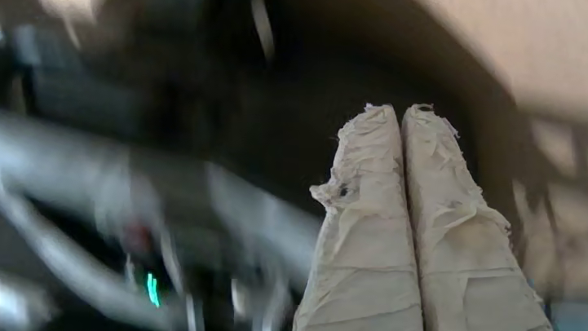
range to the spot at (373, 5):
47.4 cm
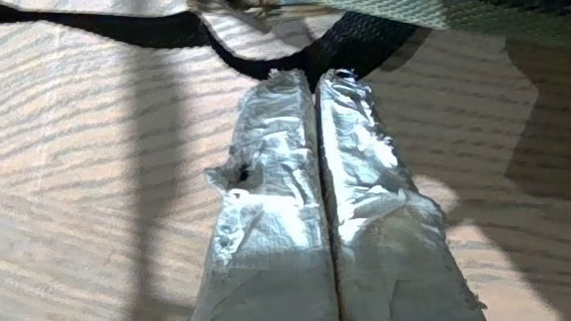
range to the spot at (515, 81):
23.1 cm
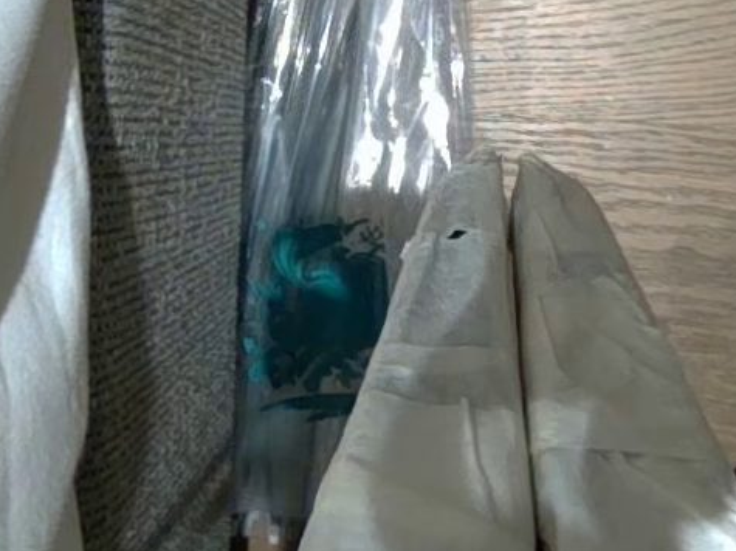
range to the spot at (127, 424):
30.9 cm
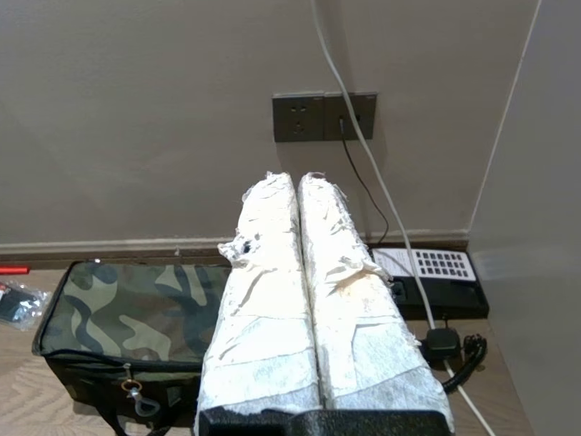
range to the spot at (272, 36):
71.3 cm
